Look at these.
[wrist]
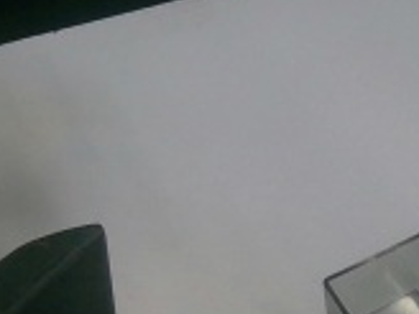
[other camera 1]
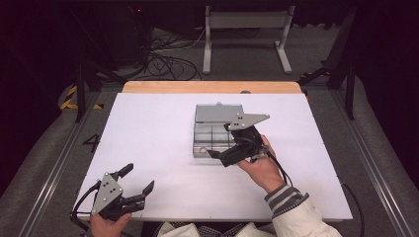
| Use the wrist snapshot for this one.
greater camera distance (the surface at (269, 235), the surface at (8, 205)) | The surface at (8, 205) |
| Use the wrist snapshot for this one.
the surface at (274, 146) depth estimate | 35.5 centimeters |
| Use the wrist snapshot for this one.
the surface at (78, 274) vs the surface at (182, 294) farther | The surface at (182, 294) |
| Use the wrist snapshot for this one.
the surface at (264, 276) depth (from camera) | 28.5 centimeters |
